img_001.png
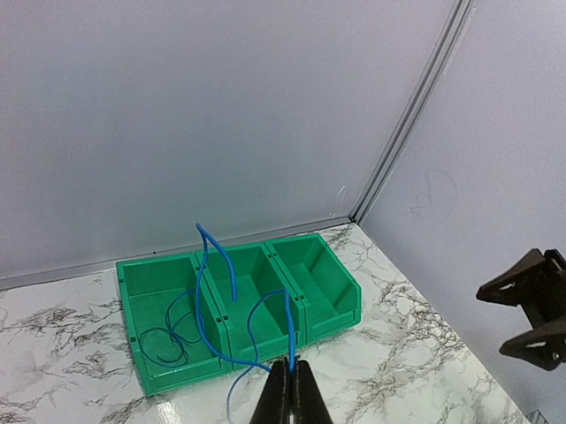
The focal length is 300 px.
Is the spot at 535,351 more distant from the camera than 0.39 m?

no

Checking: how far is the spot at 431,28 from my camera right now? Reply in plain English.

Close to 0.501 m.

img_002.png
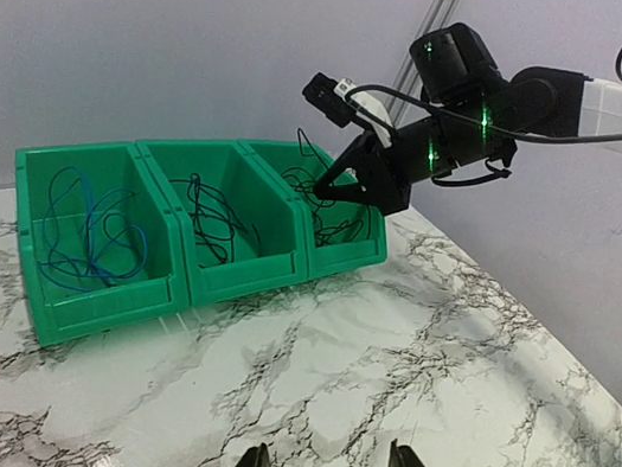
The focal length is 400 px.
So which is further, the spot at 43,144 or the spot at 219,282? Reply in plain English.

the spot at 43,144

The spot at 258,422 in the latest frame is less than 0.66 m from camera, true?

yes

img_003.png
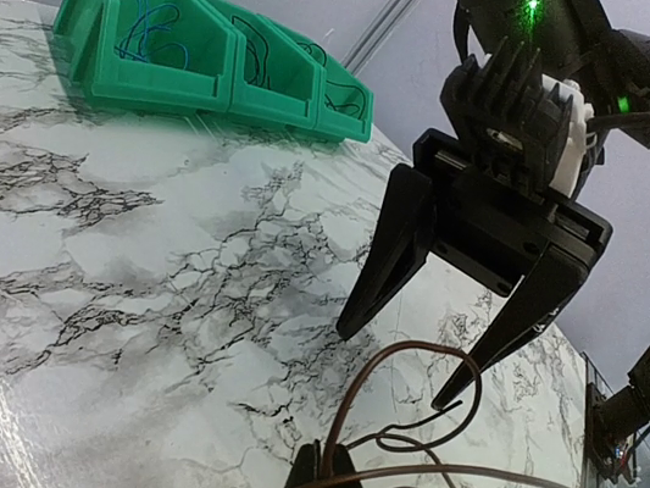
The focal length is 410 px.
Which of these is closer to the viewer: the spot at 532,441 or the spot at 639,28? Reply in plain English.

Looks like the spot at 532,441.

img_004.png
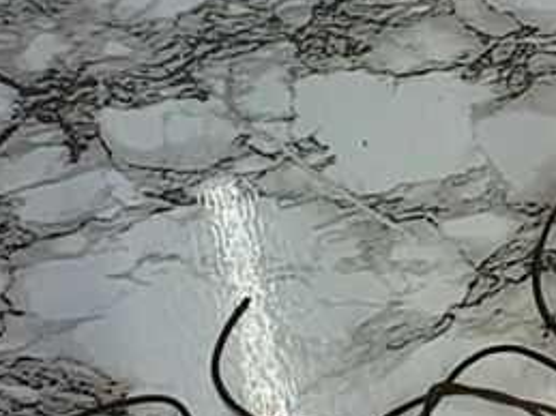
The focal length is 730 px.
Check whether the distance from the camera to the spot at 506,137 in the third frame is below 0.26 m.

yes

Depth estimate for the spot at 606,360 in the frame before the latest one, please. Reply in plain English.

The depth is 0.596 m.

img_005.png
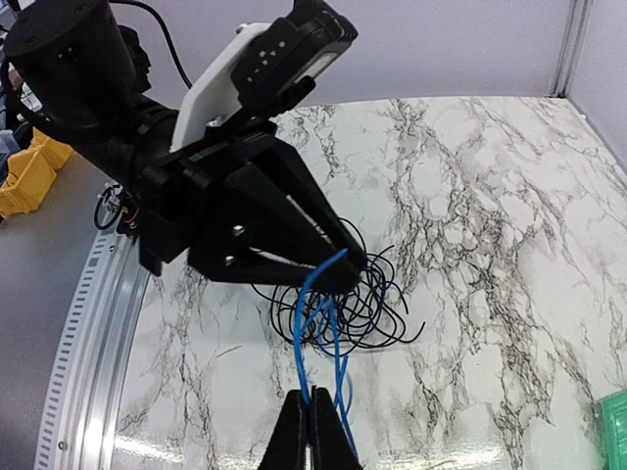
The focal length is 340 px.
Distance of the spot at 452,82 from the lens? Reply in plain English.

Looks like 0.564 m.

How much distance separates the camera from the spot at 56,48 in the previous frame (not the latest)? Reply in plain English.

0.214 m, roughly.

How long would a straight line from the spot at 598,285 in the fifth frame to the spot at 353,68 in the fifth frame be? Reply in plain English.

Best guess: 0.516 m.

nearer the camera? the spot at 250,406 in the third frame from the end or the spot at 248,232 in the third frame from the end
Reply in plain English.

It's the spot at 250,406 in the third frame from the end.

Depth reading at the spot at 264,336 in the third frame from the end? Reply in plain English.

Roughly 0.216 m from the viewpoint.

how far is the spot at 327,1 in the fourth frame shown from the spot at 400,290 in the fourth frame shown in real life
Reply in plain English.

0.099 m

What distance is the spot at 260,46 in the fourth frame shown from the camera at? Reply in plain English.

Somewhere near 0.222 m.

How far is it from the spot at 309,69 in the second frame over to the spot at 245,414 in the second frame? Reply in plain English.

About 0.484 m apart.

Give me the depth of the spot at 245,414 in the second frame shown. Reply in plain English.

Maybe 0.271 m.

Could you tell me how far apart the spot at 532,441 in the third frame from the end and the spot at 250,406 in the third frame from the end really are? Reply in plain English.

Straight line: 0.270 m.

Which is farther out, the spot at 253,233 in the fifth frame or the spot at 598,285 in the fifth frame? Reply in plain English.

That would be the spot at 598,285 in the fifth frame.

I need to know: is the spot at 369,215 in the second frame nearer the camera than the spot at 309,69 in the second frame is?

yes

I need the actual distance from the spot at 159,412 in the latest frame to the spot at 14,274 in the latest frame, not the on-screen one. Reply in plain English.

About 0.418 m.

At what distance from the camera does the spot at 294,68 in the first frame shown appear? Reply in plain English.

0.425 m or so.

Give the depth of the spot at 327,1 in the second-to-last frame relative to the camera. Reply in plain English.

Depth: 0.232 m.

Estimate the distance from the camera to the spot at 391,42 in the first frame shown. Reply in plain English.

I'd estimate 0.481 m.

